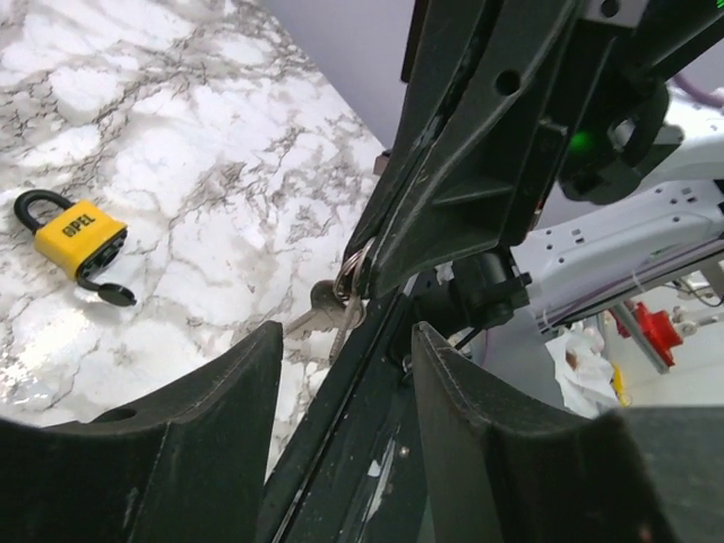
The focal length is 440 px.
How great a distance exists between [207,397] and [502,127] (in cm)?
14.0

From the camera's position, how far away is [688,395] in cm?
246.5

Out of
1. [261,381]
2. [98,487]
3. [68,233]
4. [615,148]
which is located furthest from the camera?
[68,233]

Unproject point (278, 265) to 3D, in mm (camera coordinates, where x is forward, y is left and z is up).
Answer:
(448, 87, 12)

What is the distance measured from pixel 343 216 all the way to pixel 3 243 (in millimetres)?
351

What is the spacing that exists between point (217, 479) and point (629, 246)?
1.498ft

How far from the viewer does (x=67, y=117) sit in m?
0.359

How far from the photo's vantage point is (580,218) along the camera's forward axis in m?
0.458

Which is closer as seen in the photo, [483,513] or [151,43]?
[483,513]

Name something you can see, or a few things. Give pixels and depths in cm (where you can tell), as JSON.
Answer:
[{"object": "key ring", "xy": [345, 296]}, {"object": "yellow padlock", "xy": [70, 233], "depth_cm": 29.4}]

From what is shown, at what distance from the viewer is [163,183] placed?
15.60 inches

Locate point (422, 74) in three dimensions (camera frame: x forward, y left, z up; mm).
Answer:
(151, -20, 70)

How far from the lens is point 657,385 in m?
2.655

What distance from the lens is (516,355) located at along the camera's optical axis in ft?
2.338

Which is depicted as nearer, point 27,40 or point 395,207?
point 395,207

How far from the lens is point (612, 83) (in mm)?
238

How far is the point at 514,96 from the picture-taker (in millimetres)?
141

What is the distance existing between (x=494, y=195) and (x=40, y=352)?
0.934 feet
